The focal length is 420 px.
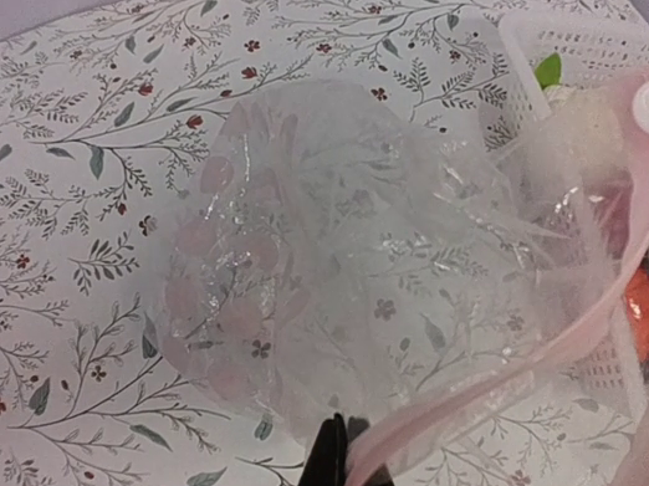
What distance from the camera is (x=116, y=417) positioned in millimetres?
269

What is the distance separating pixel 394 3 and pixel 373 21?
0.156 feet

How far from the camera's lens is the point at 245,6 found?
1.382ft

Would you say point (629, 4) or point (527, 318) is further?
point (629, 4)

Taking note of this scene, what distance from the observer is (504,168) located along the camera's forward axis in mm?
336

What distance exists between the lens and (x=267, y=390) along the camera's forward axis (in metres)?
0.282

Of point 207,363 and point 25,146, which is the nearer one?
point 207,363

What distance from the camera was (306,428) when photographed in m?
0.271

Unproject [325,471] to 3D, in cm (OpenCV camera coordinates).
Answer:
(0.0, 4.3, 7.3)

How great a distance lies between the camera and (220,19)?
41.3cm

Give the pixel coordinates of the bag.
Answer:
[325, 251]

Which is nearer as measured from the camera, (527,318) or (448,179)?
(527,318)

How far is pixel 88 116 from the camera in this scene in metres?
0.364

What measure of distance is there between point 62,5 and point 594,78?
0.629 metres

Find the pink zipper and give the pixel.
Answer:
(563,343)

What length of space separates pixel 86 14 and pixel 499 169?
513 millimetres

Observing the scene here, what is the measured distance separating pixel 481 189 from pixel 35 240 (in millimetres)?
390

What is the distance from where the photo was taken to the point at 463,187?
333mm

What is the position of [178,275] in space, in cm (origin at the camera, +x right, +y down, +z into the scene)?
(-11.1, 2.5, 31.0)
